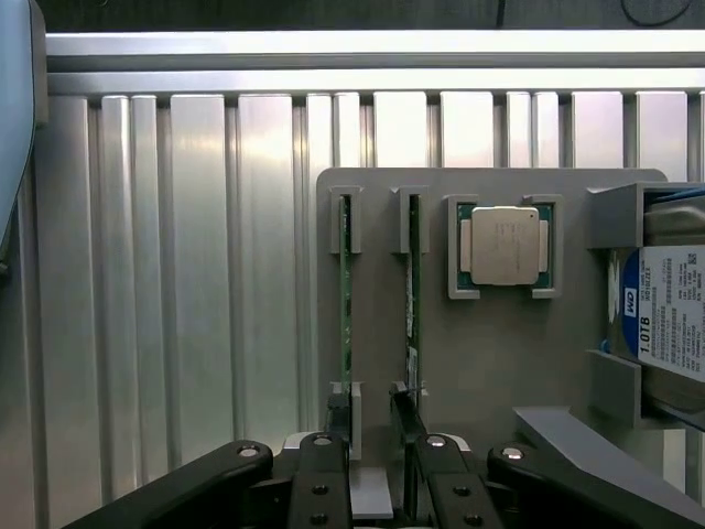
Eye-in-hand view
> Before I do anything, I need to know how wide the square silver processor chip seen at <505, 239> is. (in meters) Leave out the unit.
0.038
